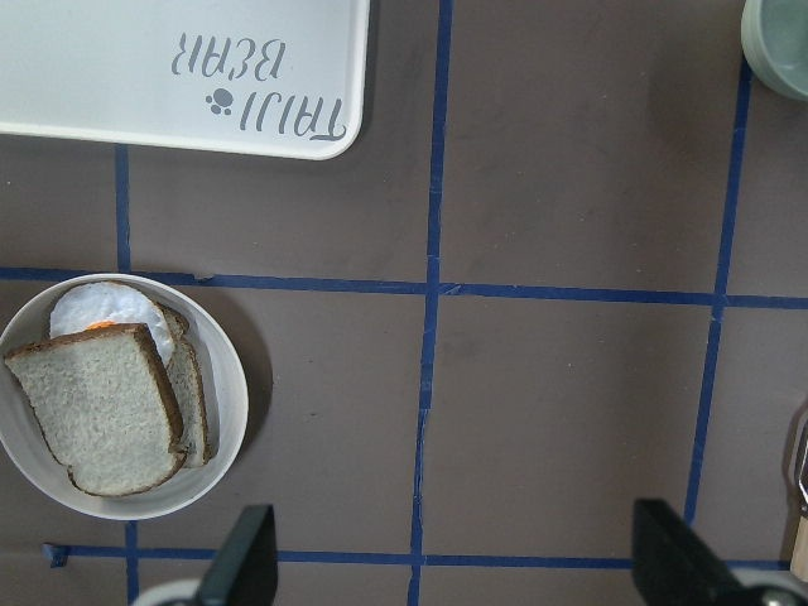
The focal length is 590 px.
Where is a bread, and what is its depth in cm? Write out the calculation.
Location: (96, 385)
Edge pixels: (72, 334), (139, 491)
Span in the image = √((139 − 72)² + (491 − 334)²) = 171 px
Physical span ≈ 13.4 cm
Distance = focal length × physical span ÷ span in the image = 590 × 13.4 ÷ 171 = 46.2 cm
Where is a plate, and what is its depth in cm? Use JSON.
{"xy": [220, 366], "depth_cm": 47.7}
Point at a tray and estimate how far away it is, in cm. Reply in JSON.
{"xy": [243, 76], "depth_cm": 44.1}
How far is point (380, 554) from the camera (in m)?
0.51
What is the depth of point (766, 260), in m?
0.48
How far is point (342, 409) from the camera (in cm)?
48.8
